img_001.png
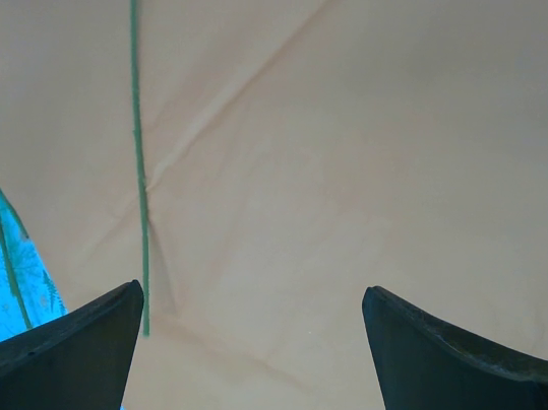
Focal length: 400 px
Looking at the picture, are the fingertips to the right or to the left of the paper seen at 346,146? left
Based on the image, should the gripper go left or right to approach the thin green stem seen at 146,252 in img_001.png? left
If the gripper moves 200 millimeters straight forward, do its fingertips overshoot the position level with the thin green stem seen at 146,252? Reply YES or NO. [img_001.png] YES
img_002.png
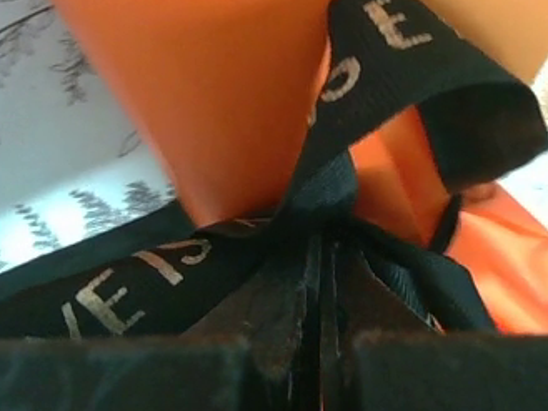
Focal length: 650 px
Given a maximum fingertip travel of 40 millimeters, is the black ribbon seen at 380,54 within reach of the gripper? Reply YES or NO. NO
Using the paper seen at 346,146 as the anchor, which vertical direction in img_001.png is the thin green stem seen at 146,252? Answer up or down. down
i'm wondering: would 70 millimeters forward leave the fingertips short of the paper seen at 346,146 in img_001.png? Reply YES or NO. YES
